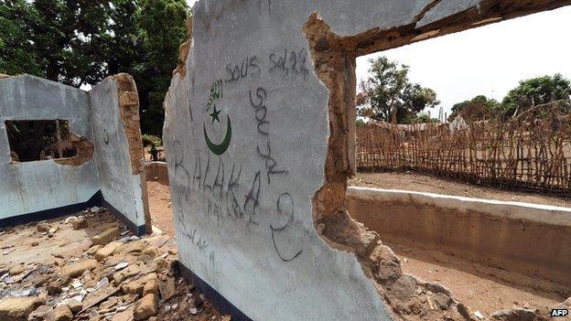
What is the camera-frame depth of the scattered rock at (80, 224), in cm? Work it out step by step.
Edges: (72, 223), (87, 223)
Real span across the view ≈ 33.7 cm
Apparent span = 87 − 72 = 15 px
Focal length ≈ 300 px
Depth = focal length × real span ÷ apparent span = 300 × 33.7 ÷ 15 = 674.0 cm
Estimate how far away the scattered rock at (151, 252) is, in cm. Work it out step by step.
Edges: (141, 252), (159, 252)
Real span across the view ≈ 27.6 cm
Apparent span = 159 − 141 = 18 px
Depth = focal length × real span ÷ apparent span = 300 × 27.6 ÷ 18 = 460.0 cm
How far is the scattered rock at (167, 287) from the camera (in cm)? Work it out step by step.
Edges: (167, 277), (167, 299)
Real span across the view ≈ 27.4 cm
Apparent span = 299 − 277 = 22 px
Depth = focal length × real span ÷ apparent span = 300 × 27.4 ÷ 22 = 373.6 cm
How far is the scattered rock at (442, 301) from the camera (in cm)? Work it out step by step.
Edges: (431, 299), (452, 299)
Real span across the view ≈ 11.8 cm
Apparent span = 452 − 431 = 21 px
Depth = focal length × real span ÷ apparent span = 300 × 11.8 ÷ 21 = 168.6 cm
